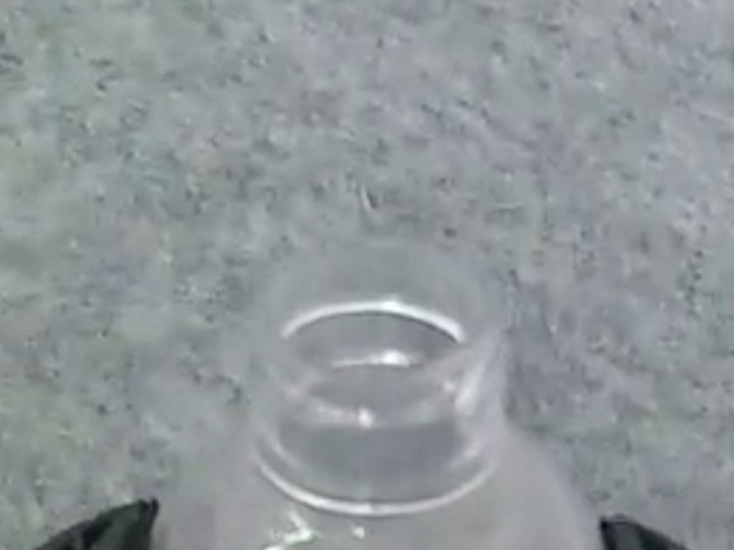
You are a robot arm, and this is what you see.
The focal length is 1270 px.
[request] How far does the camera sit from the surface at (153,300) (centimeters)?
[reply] 22.3 cm
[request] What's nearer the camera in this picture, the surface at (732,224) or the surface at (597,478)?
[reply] the surface at (597,478)
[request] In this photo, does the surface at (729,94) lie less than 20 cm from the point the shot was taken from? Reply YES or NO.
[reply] NO
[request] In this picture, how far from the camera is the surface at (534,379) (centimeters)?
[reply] 24.3 cm
